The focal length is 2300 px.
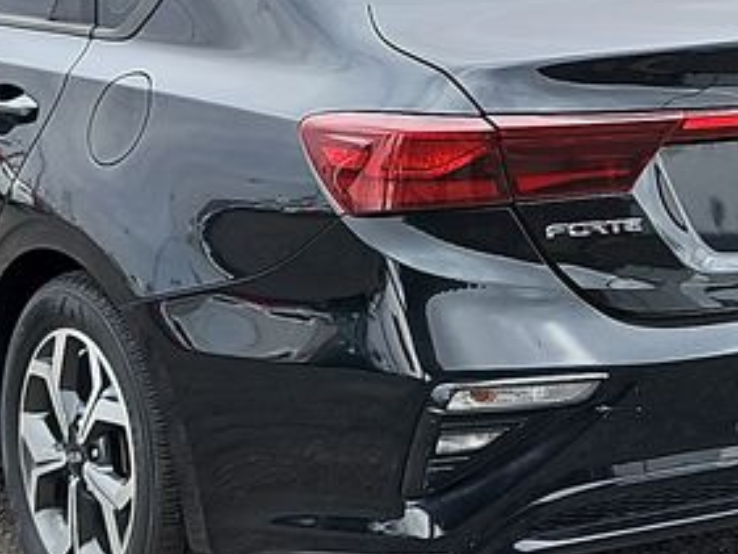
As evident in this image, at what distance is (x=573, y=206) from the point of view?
3.75m

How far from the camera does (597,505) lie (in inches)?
149

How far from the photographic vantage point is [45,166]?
435cm

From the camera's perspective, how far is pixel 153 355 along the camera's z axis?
4.04 meters

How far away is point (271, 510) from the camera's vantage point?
3930 millimetres

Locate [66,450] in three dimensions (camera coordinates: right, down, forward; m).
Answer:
(-0.58, 0.33, 4.40)

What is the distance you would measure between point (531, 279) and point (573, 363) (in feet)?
0.50

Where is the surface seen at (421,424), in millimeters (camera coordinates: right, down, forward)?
(85, 237, 3720)

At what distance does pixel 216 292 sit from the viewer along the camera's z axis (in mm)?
3938

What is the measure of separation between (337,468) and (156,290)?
1.56 ft

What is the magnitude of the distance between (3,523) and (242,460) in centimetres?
130

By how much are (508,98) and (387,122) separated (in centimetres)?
20

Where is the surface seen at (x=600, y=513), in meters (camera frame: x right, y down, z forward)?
(0.38, 0.39, 3.80)

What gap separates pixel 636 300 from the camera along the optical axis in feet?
12.4

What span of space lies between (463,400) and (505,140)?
1.40 ft

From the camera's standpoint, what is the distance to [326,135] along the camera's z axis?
12.6 ft

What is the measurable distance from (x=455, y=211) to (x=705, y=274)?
1.46 ft

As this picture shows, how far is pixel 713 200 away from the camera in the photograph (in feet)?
12.6
